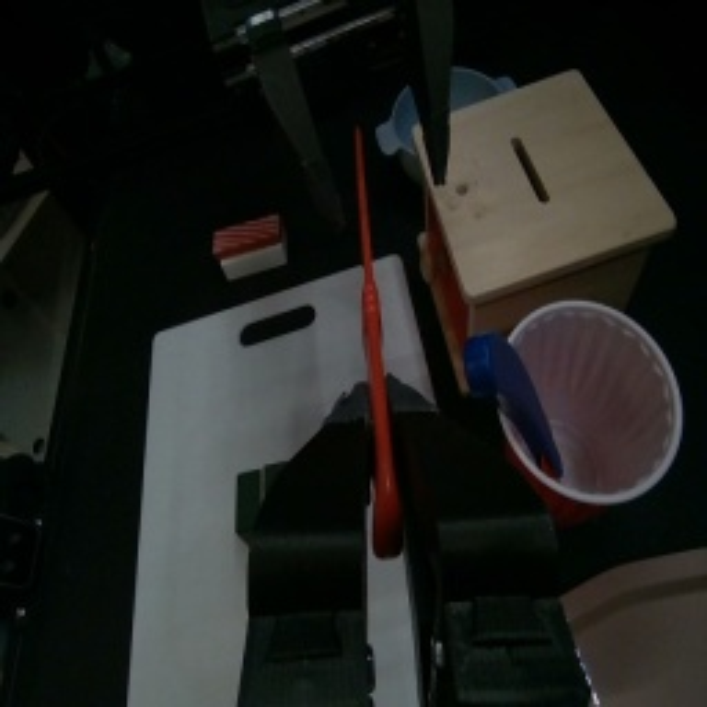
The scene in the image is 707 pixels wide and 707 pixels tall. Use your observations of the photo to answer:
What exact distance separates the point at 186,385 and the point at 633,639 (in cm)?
40.0

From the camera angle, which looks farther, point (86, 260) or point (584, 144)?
point (86, 260)

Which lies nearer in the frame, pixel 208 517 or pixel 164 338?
pixel 208 517

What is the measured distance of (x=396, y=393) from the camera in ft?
0.406

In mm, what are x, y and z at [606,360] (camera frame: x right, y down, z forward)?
(172, 3, 294)

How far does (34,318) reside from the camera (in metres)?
0.491

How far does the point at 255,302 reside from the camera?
0.466 meters

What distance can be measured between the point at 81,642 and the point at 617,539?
42.2cm

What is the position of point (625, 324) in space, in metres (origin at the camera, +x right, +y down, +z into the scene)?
(0.173, -0.014, 0.276)

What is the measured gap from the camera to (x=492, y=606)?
0.071 metres

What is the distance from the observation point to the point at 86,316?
1.628 feet

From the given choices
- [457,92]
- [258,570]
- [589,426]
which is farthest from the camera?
[457,92]

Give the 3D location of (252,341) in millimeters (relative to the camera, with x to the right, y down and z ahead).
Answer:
(-107, -10, 445)

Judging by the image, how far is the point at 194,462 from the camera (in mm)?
397

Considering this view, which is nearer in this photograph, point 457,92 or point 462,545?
point 462,545

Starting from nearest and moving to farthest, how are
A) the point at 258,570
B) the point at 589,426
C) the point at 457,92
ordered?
the point at 258,570 → the point at 589,426 → the point at 457,92

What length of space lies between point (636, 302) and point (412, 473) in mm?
394

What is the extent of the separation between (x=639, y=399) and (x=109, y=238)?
0.585 meters

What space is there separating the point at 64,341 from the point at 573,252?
0.513 metres

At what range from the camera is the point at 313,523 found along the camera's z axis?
0.075 m

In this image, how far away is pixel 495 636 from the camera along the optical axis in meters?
0.069

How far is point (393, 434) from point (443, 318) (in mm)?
308

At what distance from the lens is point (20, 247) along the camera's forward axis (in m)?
0.527
